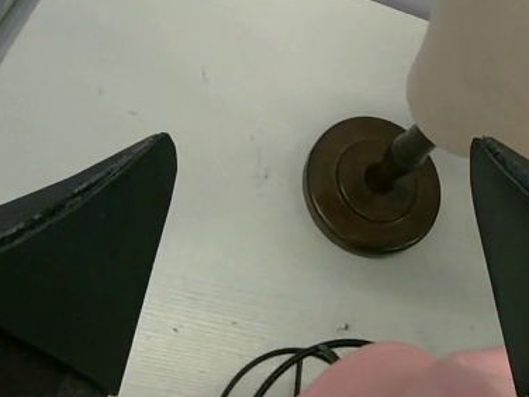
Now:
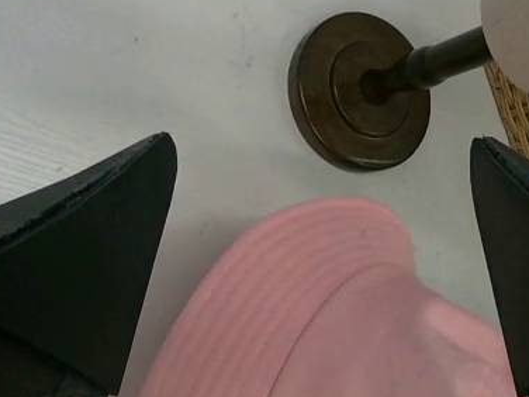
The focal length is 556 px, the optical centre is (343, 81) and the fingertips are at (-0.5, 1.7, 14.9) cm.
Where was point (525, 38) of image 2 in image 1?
[434, 111]
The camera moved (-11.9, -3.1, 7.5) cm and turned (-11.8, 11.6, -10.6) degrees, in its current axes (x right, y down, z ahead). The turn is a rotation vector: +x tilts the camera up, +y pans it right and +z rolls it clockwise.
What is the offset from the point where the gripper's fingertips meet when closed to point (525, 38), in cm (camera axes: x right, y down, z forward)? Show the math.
In image 1: (434, 111)
Lens distortion: small
Without the rotation = (434, 111) rotated by (11.8, -11.6, 10.6) degrees = (325, 2)
Disparity in x = 325 - 525 = -200 px
Pixels from centre = 325 - 343 = -18 px
Depth = (focal length * move right - pixels from centre * move ahead) / disparity = (556 * (-11.9) - (-18) * 7.5) / (-200) = (-6616.4 - (-135)) / (-200) = -6481.4 / (-200) = 32.4 cm
Right of the camera = (x - centre x) * depth / focal length = (525 - 343) * 32.4 / 556 = 10.6 cm
Down from the camera = (y - centre y) * depth / focal length = (38 - 81) * 32.4 / 556 = -2.5 cm
From the fingertips = (right, down, depth) - fingertips = (10.6, -2.5, 32.4) - (-0.5, 1.7, 14.9) = (11.1, -4.2, 17.5) cm
Between the fingers? no
